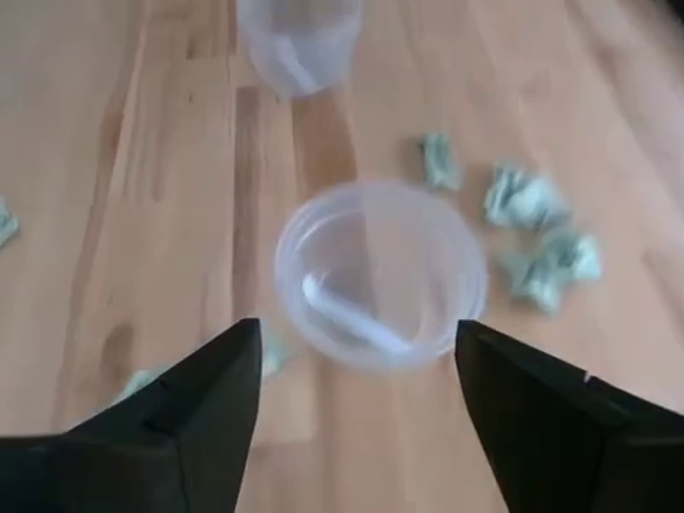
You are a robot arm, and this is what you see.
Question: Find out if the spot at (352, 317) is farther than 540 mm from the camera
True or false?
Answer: False

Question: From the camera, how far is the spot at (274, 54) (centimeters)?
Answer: 34.9

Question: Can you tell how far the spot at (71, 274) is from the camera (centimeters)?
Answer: 28.4

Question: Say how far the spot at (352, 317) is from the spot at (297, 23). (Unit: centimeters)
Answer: 22.7

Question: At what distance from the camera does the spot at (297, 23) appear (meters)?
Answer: 0.347

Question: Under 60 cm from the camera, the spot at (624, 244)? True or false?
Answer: True

